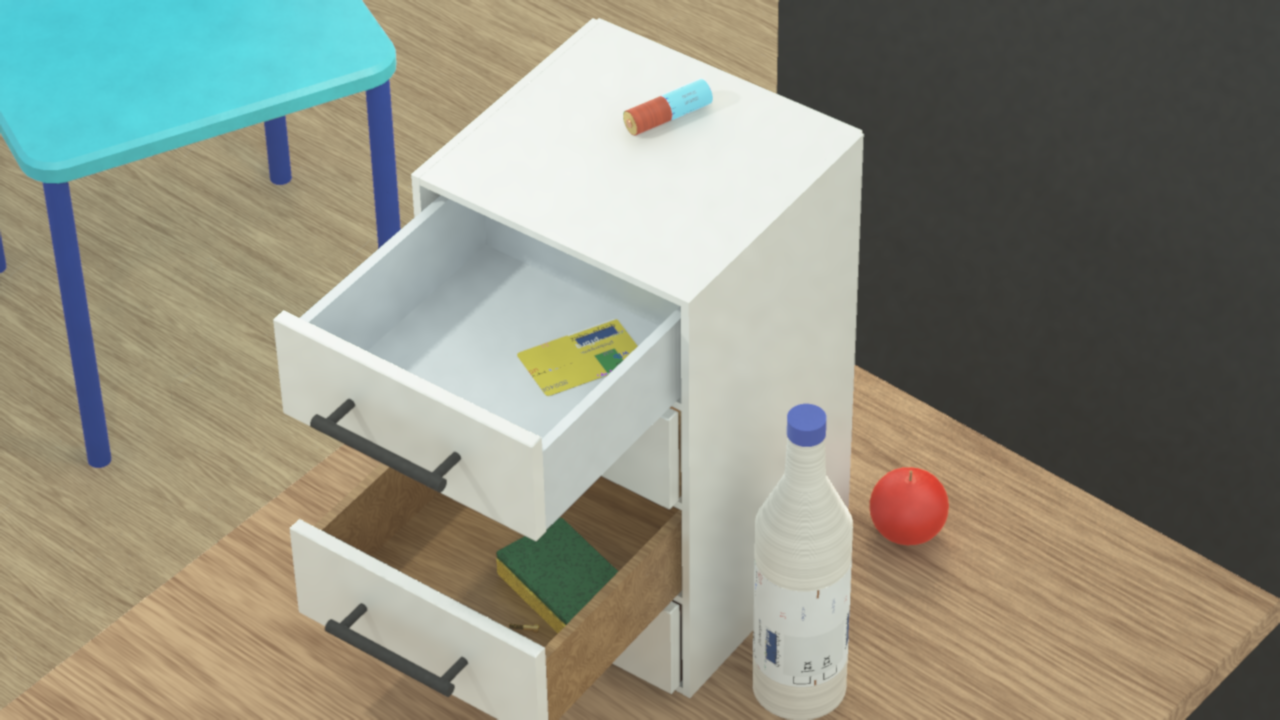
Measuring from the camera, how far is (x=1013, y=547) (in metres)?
3.037

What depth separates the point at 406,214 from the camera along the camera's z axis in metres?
4.527

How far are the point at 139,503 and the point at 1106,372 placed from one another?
1288 mm

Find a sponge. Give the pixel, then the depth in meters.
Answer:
(555, 572), 2.826 meters

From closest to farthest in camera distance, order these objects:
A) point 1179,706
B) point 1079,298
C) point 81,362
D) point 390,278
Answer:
point 390,278 < point 1179,706 < point 1079,298 < point 81,362

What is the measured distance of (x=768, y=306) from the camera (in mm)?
2743

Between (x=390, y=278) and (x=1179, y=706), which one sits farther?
(x=1179, y=706)

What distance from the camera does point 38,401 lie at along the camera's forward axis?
4.285 m

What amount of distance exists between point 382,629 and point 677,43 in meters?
2.110

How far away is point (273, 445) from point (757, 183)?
160.7 centimetres

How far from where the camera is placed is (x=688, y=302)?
8.610ft

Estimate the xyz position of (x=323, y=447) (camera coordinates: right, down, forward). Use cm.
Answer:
(-37.0, 10.2, 422.2)

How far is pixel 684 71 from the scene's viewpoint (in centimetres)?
282.3

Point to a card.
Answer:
(578, 357)

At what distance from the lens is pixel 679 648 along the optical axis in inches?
113.83

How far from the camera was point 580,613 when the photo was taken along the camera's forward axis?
8.941ft

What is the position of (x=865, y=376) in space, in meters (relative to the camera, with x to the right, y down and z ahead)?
(0.200, 0.015, 3.193)

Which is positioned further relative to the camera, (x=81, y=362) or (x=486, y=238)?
(x=81, y=362)

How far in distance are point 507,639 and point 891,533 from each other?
0.456 m
